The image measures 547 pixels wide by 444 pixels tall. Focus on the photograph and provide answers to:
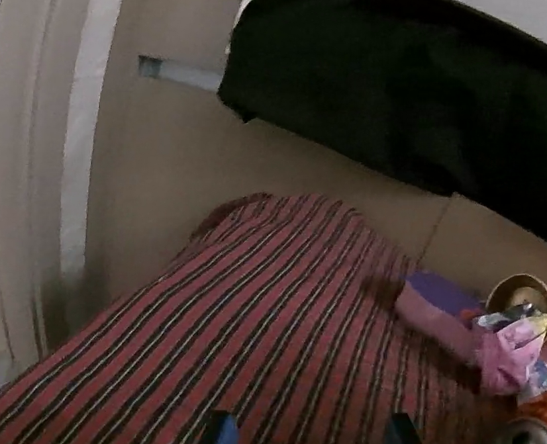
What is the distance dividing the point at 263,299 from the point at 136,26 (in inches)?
17.39

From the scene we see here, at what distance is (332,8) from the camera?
0.376 m

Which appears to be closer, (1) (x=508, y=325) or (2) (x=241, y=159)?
(1) (x=508, y=325)

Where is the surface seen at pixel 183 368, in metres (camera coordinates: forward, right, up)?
(0.216, -0.052, -0.081)

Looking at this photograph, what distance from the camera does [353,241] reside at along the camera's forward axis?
0.393 meters

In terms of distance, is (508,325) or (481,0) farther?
(481,0)

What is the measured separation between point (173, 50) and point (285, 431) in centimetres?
47.3

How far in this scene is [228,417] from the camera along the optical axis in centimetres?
10.5

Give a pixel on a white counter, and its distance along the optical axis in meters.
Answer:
(506,10), 0.305 meters

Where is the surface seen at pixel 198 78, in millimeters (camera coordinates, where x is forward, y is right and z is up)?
(491, -96, 185)

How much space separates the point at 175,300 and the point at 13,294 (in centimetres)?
52.4

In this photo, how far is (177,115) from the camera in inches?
20.35

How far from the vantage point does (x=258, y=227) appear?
14.90 inches

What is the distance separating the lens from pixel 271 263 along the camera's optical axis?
0.337 meters

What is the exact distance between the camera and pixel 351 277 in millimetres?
353

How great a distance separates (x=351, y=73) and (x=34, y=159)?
1.384 ft

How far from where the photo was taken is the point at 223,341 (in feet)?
0.803

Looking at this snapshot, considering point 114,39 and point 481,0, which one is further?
point 114,39
